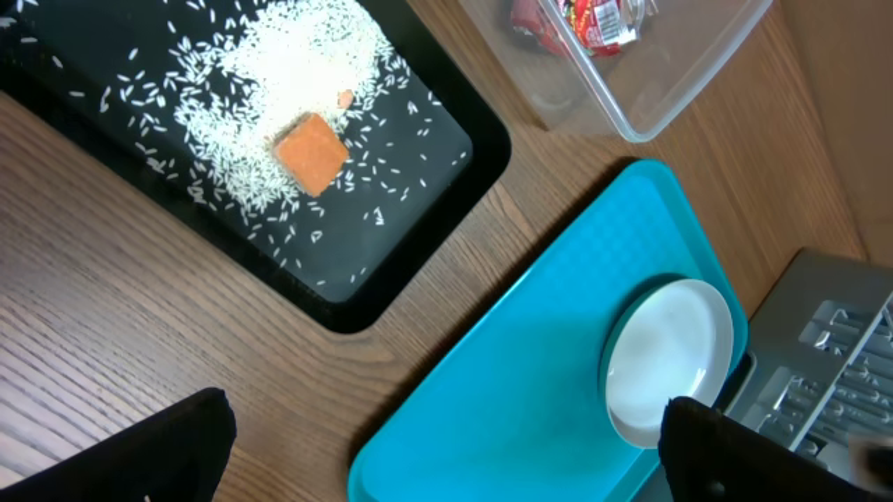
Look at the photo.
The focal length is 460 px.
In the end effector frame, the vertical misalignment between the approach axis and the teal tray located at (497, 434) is 26.3 cm down.
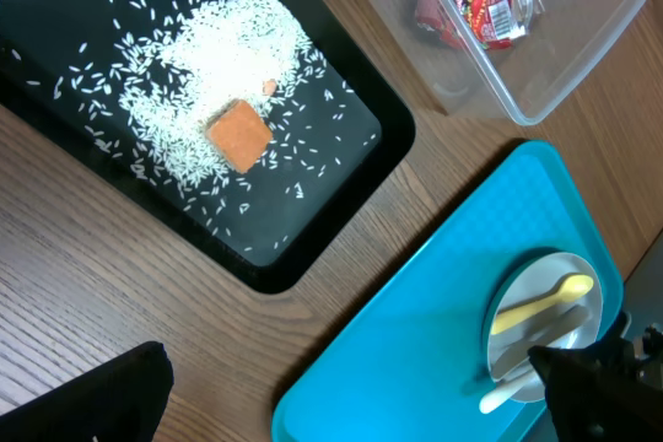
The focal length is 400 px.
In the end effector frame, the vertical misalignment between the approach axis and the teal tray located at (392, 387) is 26.3 cm down.
